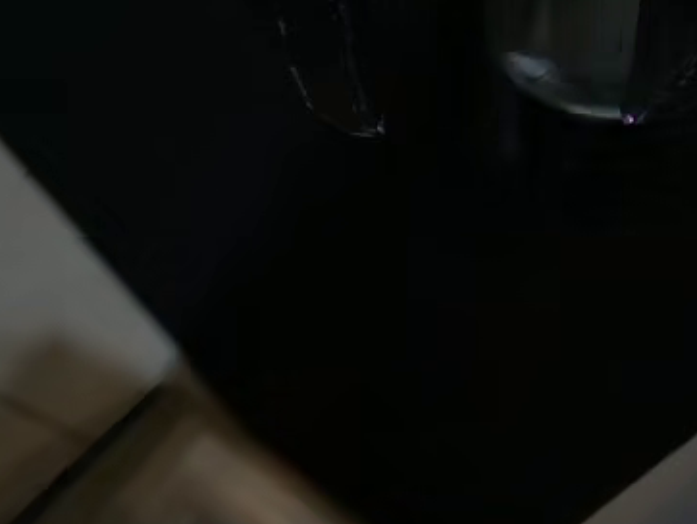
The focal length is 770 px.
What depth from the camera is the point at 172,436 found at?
564mm

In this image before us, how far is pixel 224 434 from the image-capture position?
24.67 inches

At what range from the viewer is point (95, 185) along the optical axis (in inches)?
26.15

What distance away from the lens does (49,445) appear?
0.700m

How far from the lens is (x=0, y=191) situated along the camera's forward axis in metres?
0.671

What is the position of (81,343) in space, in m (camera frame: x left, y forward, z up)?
(0.225, 0.685, -0.069)

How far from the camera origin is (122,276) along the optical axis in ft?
2.212

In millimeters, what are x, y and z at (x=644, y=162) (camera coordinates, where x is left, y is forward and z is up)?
(-251, 618, 84)

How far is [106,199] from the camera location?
0.665m

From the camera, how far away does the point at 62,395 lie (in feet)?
2.272

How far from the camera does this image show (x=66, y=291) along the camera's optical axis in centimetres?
67.9
